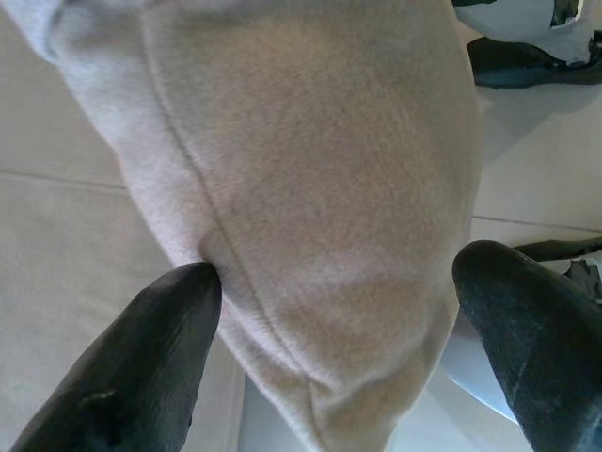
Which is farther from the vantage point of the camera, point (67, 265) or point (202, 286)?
point (67, 265)

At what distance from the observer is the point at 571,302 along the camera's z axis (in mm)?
67

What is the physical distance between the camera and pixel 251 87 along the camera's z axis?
82 millimetres

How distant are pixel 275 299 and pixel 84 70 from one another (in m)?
0.070

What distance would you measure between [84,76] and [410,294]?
0.322 feet

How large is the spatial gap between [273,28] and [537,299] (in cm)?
7.5

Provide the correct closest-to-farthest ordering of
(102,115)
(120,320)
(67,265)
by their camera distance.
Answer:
(120,320) < (102,115) < (67,265)

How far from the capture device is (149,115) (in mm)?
85

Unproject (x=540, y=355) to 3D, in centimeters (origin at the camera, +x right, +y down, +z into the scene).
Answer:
(4.2, 2.3, 6.9)

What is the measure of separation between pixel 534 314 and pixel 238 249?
6.3 cm

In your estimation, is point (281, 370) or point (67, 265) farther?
point (67, 265)

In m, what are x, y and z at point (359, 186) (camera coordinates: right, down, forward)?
(0.013, -0.010, 0.092)

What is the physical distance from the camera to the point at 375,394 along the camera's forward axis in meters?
0.116

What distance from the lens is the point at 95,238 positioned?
297mm

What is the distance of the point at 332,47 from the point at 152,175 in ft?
0.170

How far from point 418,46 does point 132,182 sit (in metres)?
0.080

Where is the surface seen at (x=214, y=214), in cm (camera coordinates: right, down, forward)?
(-2.1, -0.3, 9.0)

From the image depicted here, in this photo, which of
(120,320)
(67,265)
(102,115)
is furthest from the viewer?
(67,265)

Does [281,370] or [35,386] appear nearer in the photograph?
[281,370]

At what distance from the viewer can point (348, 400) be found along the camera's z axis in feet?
0.367

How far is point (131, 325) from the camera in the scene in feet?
0.223

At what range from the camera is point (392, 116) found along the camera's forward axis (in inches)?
3.60

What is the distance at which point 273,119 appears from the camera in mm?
84
